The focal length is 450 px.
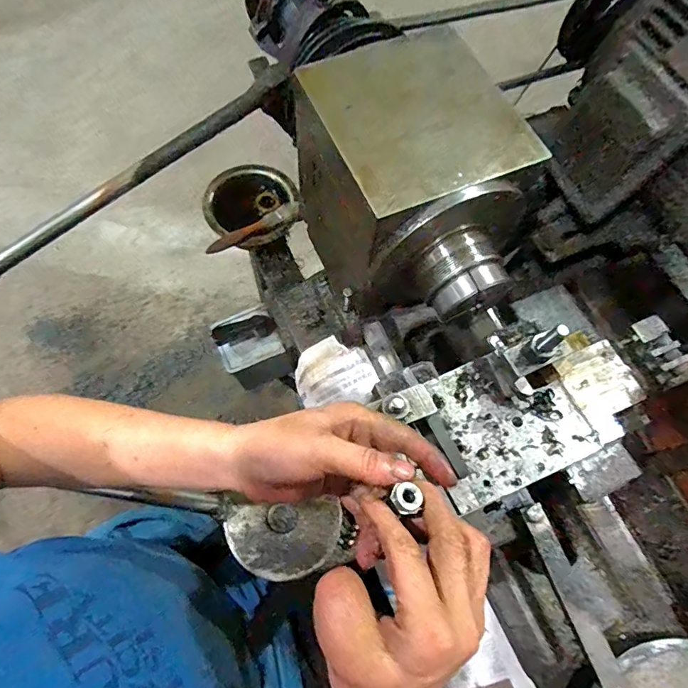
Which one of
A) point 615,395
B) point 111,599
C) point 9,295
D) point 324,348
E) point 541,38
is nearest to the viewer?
point 111,599

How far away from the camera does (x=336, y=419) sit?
10.84 inches

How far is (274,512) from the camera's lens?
1.236ft

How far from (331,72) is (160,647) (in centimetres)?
46.6

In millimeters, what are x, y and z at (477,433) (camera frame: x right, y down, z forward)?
(112, 77, 385)

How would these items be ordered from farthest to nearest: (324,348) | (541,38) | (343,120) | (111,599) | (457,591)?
(541,38), (324,348), (343,120), (111,599), (457,591)

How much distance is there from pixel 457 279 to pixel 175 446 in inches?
10.17

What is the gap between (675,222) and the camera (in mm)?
535

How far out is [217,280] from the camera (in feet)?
5.018

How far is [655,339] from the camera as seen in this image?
448 mm

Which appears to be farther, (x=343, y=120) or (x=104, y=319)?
(x=104, y=319)

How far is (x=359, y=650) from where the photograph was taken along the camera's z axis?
0.686 feet

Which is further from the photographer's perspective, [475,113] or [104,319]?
[104,319]

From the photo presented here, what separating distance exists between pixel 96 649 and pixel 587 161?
24.40 inches

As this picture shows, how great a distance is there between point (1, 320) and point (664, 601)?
168.0 centimetres

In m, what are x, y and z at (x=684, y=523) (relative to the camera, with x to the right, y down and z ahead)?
(0.402, 0.215, 0.547)

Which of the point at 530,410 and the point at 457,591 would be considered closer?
the point at 457,591

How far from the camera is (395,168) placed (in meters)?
0.369

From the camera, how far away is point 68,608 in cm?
23.8

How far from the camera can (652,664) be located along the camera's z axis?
14.51 inches

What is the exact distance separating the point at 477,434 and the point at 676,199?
363 millimetres

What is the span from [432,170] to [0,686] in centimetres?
41.0

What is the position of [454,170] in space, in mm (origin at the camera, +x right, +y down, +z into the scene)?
(88, -138, 376)
